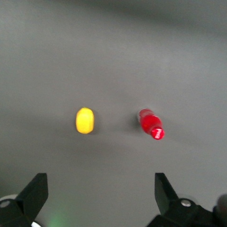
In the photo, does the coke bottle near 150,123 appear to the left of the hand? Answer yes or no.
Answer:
No
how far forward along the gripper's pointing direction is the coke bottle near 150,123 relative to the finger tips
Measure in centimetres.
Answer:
About 27.6 cm
